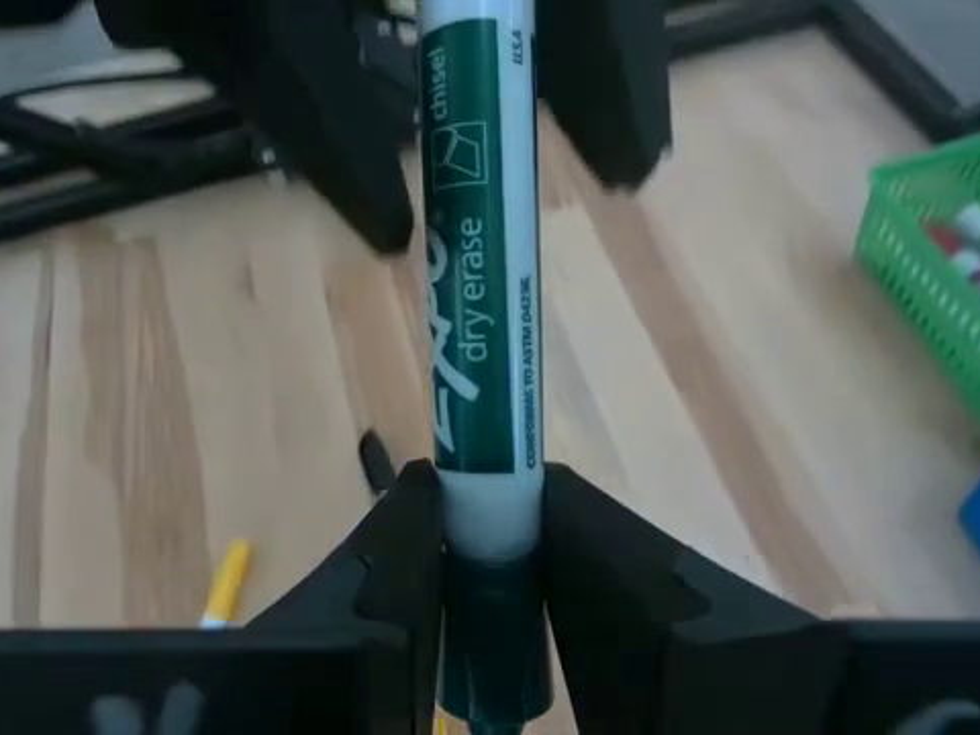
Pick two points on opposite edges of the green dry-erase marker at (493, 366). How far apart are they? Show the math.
Physical size ≈ 1.5 cm
Endpoints: (432, 368), (540, 365)
Apparent size = sqrt((540 - 432)^2 + (368 - 365)^2) = 108 px
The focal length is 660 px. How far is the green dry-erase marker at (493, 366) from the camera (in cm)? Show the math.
Distance from the camera = focal length * physical size / apparent size = 660 * 1.5 / 108 = 9.2 cm
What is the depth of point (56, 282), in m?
0.44
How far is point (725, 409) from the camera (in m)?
0.35
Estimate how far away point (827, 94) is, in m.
0.45
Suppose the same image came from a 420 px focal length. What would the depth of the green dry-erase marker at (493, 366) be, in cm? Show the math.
Distance from the camera = focal length * physical size / apparent size = 420 * 1.5 / 108 = 5.8 cm
